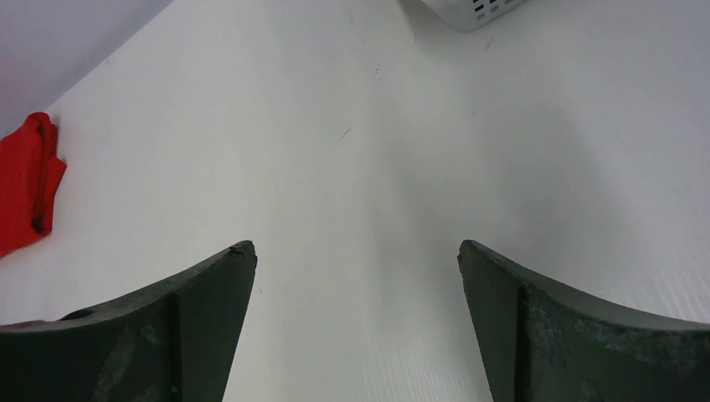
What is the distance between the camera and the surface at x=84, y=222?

Approximately 50.4 centimeters

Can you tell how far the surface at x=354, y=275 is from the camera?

Approximately 29.4 centimeters

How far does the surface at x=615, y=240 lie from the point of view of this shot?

Approximately 21.8 centimeters

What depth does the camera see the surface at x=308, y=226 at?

Approximately 32.4 centimeters

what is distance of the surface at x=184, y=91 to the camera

Approximately 45.7 centimeters

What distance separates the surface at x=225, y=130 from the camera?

Approximately 40.5 centimeters

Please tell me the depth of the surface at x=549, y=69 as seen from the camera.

Approximately 25.7 centimeters

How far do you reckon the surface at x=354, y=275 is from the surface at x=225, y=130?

Approximately 23.2 centimeters

